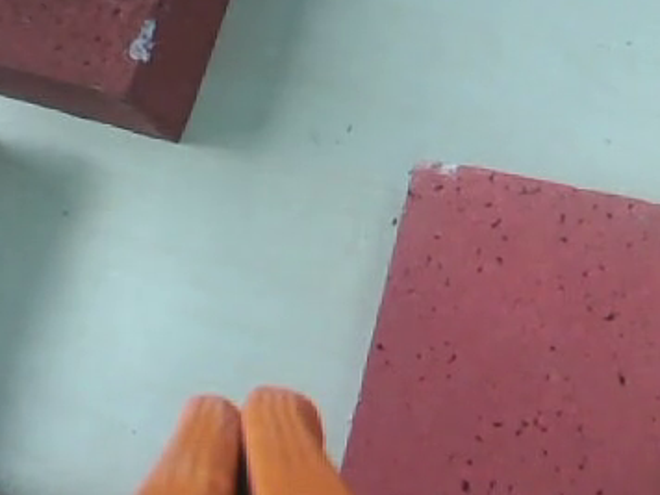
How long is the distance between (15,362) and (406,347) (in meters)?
0.137

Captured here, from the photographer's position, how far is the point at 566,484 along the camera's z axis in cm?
21.2

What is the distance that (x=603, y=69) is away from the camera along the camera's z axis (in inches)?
10.87

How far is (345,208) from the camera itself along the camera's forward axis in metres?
0.281

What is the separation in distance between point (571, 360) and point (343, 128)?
105 mm

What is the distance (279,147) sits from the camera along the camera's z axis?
0.287m

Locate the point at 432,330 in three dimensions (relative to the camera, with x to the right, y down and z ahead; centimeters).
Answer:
(2.4, 2.0, 22.1)

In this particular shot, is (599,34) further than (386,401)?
Yes

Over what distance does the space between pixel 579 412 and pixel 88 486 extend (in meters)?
0.150

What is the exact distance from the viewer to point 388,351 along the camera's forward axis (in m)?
0.222

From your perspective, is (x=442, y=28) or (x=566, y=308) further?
(x=442, y=28)

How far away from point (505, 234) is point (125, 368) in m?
0.128

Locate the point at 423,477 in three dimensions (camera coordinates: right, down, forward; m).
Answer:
(0.021, 0.053, 0.216)

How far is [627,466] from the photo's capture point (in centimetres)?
21.1

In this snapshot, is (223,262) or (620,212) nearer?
(620,212)

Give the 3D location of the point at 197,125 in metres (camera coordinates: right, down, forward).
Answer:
(-0.043, -0.040, 0.292)

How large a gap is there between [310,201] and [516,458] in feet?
0.341

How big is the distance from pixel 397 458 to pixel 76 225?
0.136 metres

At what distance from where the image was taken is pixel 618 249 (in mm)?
219

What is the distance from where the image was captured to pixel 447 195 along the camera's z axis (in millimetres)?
226

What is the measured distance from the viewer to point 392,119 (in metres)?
0.283
